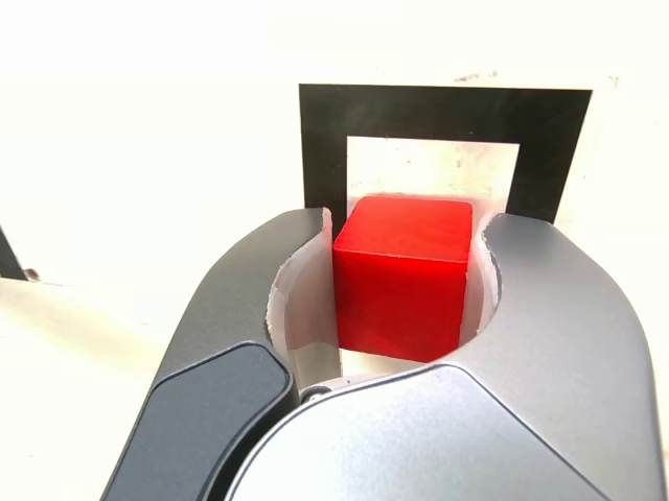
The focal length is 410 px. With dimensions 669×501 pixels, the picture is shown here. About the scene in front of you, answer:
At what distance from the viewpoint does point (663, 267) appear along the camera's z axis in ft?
0.508

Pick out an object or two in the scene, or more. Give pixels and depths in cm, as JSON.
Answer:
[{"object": "solid red cube", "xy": [402, 277], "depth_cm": 11.5}]

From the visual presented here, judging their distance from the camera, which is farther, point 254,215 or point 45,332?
point 45,332

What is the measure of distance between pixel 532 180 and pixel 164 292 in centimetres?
18.2

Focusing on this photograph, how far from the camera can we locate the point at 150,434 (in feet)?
0.202

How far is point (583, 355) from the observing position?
0.207 feet

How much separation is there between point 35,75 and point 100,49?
36mm

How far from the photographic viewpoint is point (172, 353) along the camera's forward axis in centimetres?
7.5

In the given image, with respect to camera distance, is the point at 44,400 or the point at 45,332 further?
the point at 44,400

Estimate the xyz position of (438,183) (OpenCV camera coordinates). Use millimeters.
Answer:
(41, -26, 156)

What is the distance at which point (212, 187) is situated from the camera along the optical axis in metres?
0.177

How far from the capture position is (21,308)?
249 mm

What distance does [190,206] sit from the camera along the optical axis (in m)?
0.185

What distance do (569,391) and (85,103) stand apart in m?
0.195

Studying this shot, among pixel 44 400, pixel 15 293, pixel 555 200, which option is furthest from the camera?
pixel 44 400

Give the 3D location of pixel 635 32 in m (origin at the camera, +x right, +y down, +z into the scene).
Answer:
(0.091, -0.065, 0.121)

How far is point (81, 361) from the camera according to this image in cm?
26.4

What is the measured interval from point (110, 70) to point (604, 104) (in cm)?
18.0
